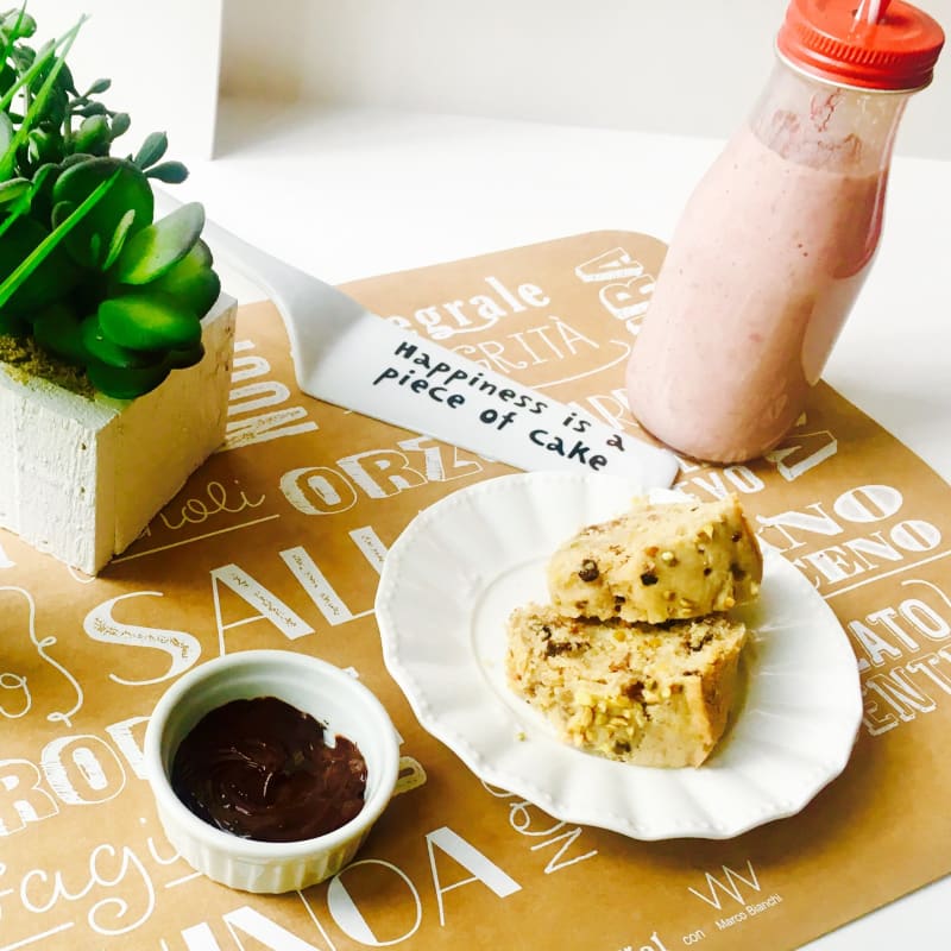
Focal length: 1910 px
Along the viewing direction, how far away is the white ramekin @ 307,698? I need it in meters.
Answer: 0.55
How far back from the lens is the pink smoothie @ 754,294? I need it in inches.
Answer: 26
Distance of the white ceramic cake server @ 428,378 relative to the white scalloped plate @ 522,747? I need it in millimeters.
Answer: 193
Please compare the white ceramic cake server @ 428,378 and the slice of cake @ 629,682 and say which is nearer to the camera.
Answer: slice of cake
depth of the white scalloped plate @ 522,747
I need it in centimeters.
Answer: 56
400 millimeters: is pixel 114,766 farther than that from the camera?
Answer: Yes.
